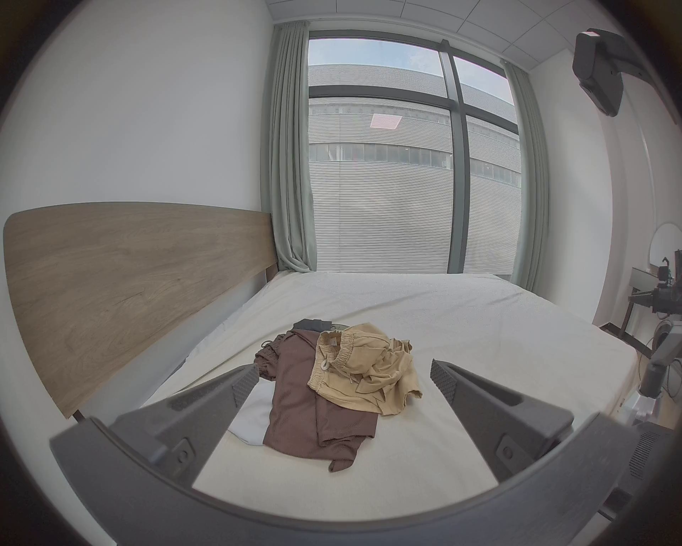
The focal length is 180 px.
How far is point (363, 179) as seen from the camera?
1.433 m

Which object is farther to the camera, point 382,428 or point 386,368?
point 386,368

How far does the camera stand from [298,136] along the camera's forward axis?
1.171 meters

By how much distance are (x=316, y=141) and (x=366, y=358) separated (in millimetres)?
1624

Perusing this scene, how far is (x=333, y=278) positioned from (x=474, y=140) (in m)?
1.828

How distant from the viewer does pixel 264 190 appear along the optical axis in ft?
4.122

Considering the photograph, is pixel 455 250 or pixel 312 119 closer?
pixel 312 119

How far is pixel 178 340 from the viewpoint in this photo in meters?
0.471

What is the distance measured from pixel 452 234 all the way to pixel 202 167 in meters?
1.894

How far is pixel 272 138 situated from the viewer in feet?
3.752

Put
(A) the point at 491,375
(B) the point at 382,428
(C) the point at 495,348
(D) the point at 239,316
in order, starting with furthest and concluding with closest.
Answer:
(D) the point at 239,316 > (C) the point at 495,348 > (A) the point at 491,375 > (B) the point at 382,428

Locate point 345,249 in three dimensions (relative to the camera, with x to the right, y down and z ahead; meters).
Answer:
(0.043, -0.203, 1.578)

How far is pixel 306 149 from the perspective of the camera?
4.028 ft

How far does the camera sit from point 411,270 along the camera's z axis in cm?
164.5

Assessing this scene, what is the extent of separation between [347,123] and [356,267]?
1.262m

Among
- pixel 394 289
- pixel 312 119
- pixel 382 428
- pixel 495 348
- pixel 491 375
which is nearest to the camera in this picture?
pixel 382 428

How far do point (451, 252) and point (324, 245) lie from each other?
1190 mm

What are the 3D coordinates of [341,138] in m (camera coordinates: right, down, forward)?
(0.009, -1.130, 1.336)

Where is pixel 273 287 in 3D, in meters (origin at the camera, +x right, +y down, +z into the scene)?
(-0.411, 0.091, 1.092)

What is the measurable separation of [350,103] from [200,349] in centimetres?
198.3

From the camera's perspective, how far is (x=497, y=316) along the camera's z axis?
0.714 metres

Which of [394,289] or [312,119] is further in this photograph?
[312,119]

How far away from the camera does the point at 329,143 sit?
1.347 m
